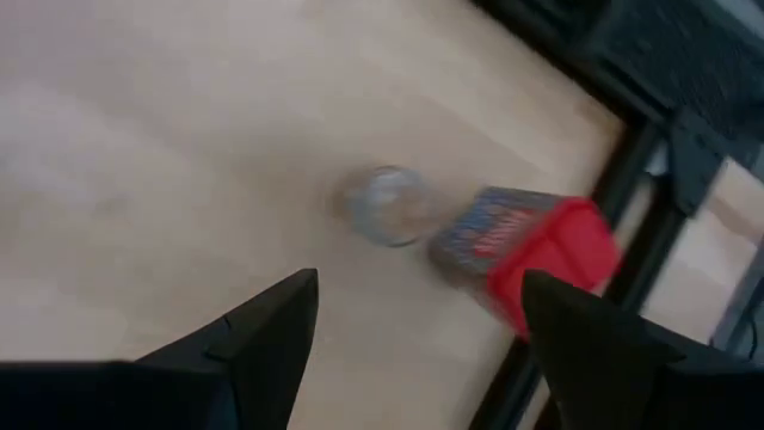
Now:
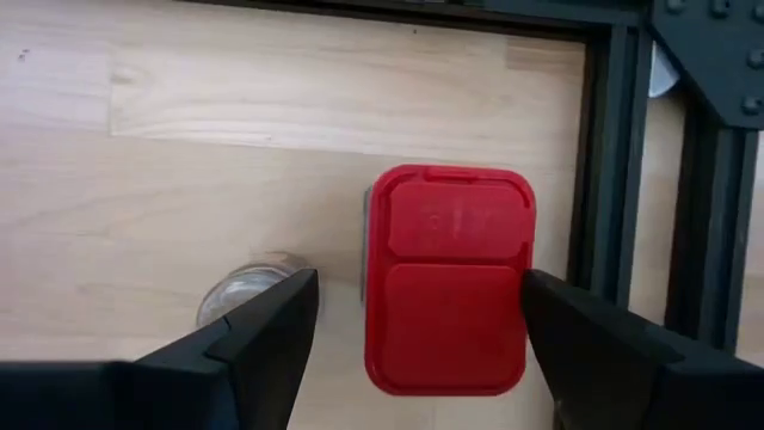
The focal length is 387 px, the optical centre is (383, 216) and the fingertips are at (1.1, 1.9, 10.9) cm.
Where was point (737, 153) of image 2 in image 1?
[673, 228]
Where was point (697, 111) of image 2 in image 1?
[664, 194]
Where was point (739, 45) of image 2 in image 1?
[702, 166]
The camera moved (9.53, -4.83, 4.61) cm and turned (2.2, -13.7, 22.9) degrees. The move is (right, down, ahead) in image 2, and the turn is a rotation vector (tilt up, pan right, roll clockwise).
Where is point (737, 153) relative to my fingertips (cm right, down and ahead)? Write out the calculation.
Match in image 1: (673, 228)
Lens distortion: small
Without the rotation = (673, 228) rotated by (-2.2, 13.7, -22.9) degrees = (827, 84)
Disparity in x = 827 - 737 = 90 px
Pixels from centre = 827 - 383 = 444 px
Depth = (focal length · move right - pixels from centre · move ahead) / disparity = (387 · 9.53 - 444 · 4.61) / 90 = (3688.11 - 2046.84) / 90 = 1641.27 / 90 = 18.2 cm
Right of the camera ≈ 16.8 cm
Down from the camera ≈ -3.0 cm
Offset = (right, down, depth) - fingertips = (16.8, -3.0, 18.2) - (1.1, 1.9, 10.9) = (15.7, -4.9, 7.3) cm
Between the fingers? no
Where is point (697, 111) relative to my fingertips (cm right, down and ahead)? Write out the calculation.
Match in image 1: (664, 194)
Lens distortion: small
Without the rotation = (664, 194) rotated by (-2.2, 13.7, -22.9) degrees = (794, 52)
Disparity in x = 794 - 697 = 97 px
Pixels from centre = 794 - 383 = 411 px
Depth = (focal length · move right - pixels from centre · move ahead) / disparity = (387 · 9.53 - 411 · 4.61) / 97 = (3688.11 - 1894.71) / 97 = 1793.4 / 97 = 18.5 cm
Right of the camera ≈ 15.2 cm
Down from the camera ≈ -5.1 cm
Offset = (right, down, depth) - fingertips = (15.2, -5.1, 18.5) - (1.1, 1.9, 10.9) = (14.1, -7.0, 7.6) cm
Between the fingers? no
